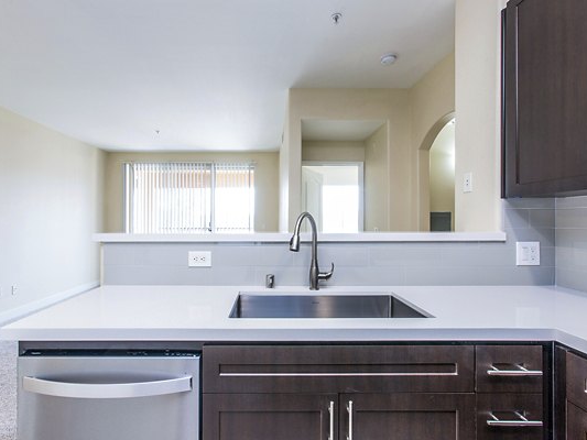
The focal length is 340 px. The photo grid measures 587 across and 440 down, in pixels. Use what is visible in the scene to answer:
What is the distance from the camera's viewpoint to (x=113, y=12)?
232cm

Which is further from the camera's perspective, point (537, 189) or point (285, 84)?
point (285, 84)

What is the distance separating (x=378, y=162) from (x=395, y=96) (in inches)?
32.2

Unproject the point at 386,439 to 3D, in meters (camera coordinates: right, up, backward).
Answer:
(0.26, -0.62, -0.96)

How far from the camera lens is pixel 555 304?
1.22 metres

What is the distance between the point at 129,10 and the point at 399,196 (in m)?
2.91

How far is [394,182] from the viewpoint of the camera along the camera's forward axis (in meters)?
3.79

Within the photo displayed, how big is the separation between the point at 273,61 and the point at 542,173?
2.43 meters

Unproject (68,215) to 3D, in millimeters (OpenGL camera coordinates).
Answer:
(-3603, 80, -5646)

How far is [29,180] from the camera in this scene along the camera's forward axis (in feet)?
15.3

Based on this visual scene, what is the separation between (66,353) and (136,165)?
21.4 feet

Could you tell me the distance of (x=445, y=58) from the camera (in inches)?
119

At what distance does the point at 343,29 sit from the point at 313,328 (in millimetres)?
2401

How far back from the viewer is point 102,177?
674 centimetres

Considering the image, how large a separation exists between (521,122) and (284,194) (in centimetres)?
330

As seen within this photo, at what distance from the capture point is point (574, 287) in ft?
4.77

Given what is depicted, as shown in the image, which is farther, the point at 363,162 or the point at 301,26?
the point at 363,162

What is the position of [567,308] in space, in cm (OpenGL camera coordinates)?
(95, -31, -115)

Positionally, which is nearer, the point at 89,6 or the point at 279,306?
the point at 279,306

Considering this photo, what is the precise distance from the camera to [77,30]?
2504 mm

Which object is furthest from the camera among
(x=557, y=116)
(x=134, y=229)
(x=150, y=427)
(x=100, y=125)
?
(x=134, y=229)

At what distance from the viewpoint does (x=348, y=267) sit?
1.59 m

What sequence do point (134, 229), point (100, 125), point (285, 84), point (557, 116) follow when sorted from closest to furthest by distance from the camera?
point (557, 116)
point (285, 84)
point (100, 125)
point (134, 229)
